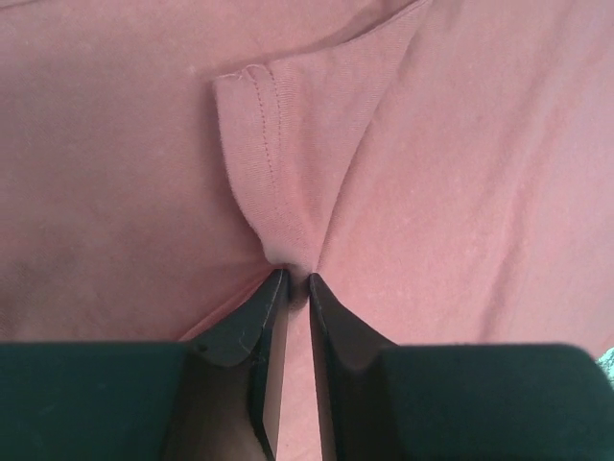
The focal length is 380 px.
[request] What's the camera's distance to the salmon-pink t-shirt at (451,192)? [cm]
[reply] 19.7 centimeters
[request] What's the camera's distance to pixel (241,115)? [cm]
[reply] 13.5 centimeters
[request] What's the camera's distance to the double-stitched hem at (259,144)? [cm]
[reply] 14.0 centimeters
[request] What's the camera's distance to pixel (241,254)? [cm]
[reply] 15.8 centimeters
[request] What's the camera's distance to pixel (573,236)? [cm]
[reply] 25.2 centimeters
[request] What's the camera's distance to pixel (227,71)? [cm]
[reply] 13.1 centimeters
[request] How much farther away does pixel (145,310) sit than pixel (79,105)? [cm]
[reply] 3.3 centimeters
